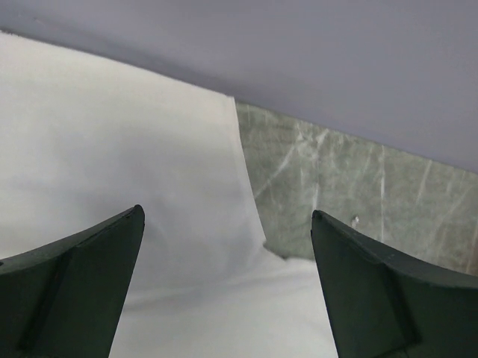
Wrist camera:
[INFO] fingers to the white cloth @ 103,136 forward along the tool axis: 2.8 in.
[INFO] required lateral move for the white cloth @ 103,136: Left.
